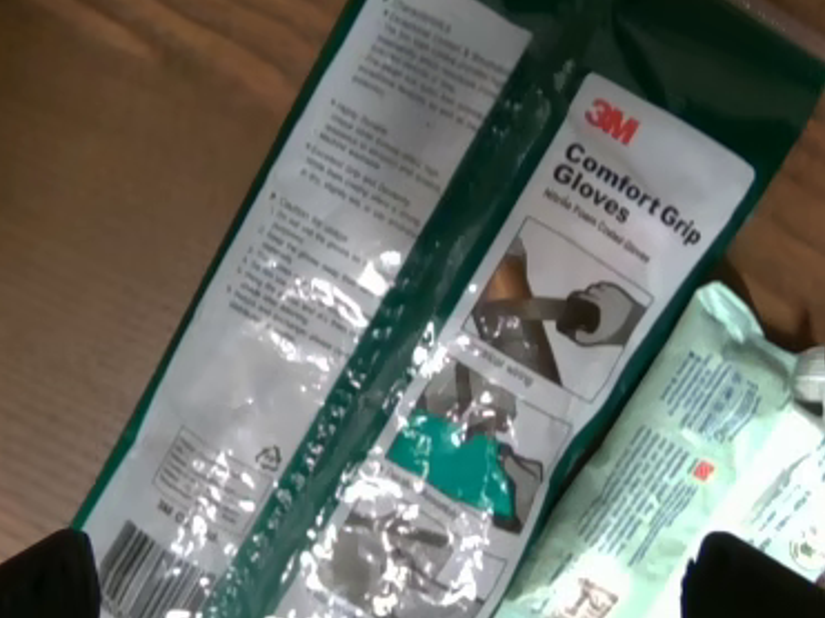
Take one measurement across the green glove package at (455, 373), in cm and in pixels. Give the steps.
Real size ≈ 12.8 cm
Edges: (231, 233), (582, 452)
Size in the image = √((582 − 231)² + (452 − 233)²) = 414 px
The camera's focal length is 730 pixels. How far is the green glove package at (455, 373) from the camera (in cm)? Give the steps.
Depth = focal length × real size ÷ size in the image = 730 × 12.8 ÷ 414 = 22.6 cm
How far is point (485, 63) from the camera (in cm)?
21.3
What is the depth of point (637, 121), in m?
0.213
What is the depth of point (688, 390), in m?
0.214
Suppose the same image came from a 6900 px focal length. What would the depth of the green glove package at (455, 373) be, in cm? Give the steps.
Depth = focal length × real size ÷ size in the image = 6900 × 12.8 ÷ 414 = 213.3 cm
